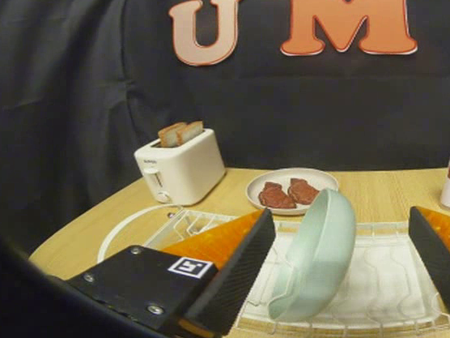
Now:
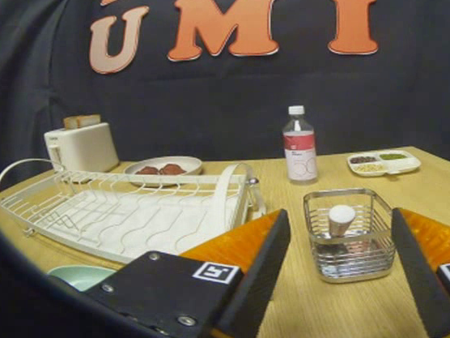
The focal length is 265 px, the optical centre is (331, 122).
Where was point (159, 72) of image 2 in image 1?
[268, 67]
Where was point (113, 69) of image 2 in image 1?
[208, 61]
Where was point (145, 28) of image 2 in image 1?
[244, 15]
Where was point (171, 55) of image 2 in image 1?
[286, 48]
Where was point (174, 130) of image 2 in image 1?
[291, 134]
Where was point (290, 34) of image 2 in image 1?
[427, 31]
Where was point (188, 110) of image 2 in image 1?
[309, 113]
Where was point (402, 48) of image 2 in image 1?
out of view
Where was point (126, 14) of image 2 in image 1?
out of view
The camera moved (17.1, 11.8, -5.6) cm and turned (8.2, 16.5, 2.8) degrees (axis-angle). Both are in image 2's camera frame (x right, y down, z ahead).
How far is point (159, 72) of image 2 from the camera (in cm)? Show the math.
Same point in image 1: (268, 67)
Lens distortion: too large to triangulate
Estimated depth ~ 67.1 cm
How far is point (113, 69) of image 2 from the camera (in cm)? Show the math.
Same point in image 1: (208, 61)
Lens distortion: too large to triangulate
Estimated depth ~ 63.7 cm
